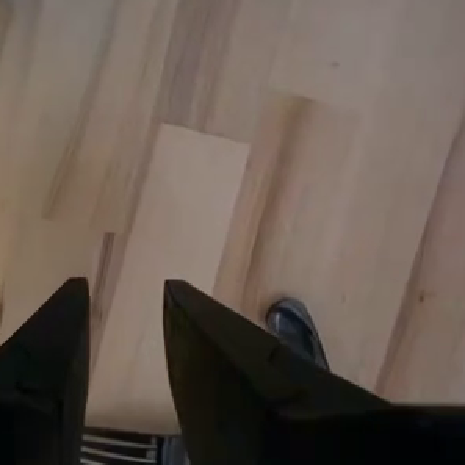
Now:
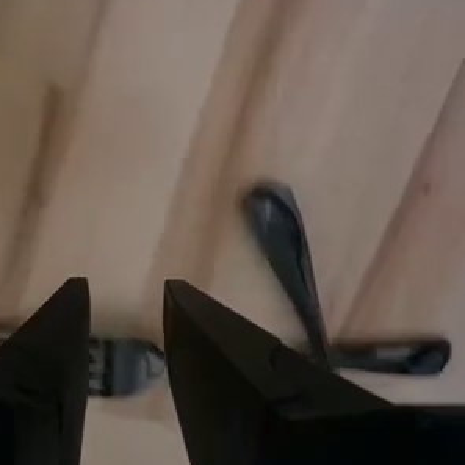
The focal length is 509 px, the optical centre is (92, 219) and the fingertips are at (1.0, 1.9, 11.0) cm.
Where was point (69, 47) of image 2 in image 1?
[120, 203]
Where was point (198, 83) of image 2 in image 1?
[219, 226]
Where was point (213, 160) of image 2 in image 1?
[235, 284]
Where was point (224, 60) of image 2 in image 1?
[239, 207]
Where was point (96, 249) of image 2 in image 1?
[144, 355]
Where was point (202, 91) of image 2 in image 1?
[223, 231]
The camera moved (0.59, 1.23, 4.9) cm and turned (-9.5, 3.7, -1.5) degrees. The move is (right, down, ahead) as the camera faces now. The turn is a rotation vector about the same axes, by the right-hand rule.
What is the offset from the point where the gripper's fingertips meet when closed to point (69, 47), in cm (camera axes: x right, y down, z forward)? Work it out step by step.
In image 1: (120, 203)
Lens distortion: small
Without the rotation = (120, 203) rotated by (9.5, -3.7, 1.5) degrees = (89, 118)
Shift in y = 118 - 47 = 71 px
Pixels from centre = 118 - 219 = -101 px
Depth = (focal length · move down - pixels from centre · move ahead) / shift = (509 · 1.23 - (-101) · 4.9) / 71 = (626.07 - (-494.9)) / 71 = 1120.97 / 71 = 15.8 cm
Right of the camera = (x - centre x) · depth / focal length = (69 - 92) · 15.8 / 509 = -0.7 cm
Down from the camera = (y - centre y) · depth / focal length = (47 - 219) · 15.8 / 509 = -5.3 cm
From the fingertips = (right, down, depth) - fingertips = (-0.7, -5.3, 15.8) - (1.0, 1.9, 11.0) = (-1.7, -7.2, 4.8) cm
If I closed now, would that point be between the fingertips? no
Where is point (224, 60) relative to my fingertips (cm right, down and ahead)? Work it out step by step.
In image 1: (239, 207)
Lens distortion: small
Without the rotation = (239, 207) rotated by (9.5, -3.7, 1.5) degrees = (207, 126)
Shift in y = 126 - 60 = 66 px
Pixels from centre = 126 - 219 = -93 px
Depth = (focal length · move down - pixels from centre · move ahead) / shift = (509 · 1.23 - (-93) · 4.9) / 66 = (626.07 - (-455.7)) / 66 = 1081.77 / 66 = 16.4 cm
Right of the camera = (x - centre x) · depth / focal length = (224 - 92) · 16.4 / 509 = 4.3 cm
Down from the camera = (y - centre y) · depth / focal length = (60 - 219) · 16.4 / 509 = -5.1 cm
From the fingertips = (right, down, depth) - fingertips = (4.3, -5.1, 16.4) - (1.0, 1.9, 11.0) = (3.3, -7.0, 5.4) cm
If I closed now, would that point be between the fingertips? no
